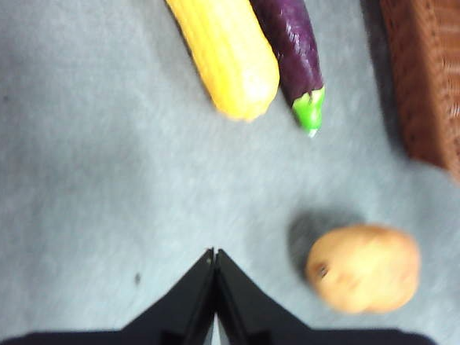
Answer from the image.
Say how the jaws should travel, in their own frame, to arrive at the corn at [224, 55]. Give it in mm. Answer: Right 6mm; up 72mm; forward 107mm
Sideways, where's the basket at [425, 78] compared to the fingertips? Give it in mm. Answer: Right 180mm
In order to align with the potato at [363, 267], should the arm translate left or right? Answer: Right
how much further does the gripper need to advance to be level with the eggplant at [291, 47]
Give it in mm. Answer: 146mm
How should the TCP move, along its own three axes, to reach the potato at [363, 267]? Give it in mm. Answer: Right 91mm; down 49mm; forward 73mm
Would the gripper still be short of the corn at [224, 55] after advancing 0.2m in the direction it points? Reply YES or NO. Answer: NO
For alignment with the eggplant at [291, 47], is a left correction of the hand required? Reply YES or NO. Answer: NO
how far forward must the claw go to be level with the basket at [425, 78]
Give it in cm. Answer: 20.6cm
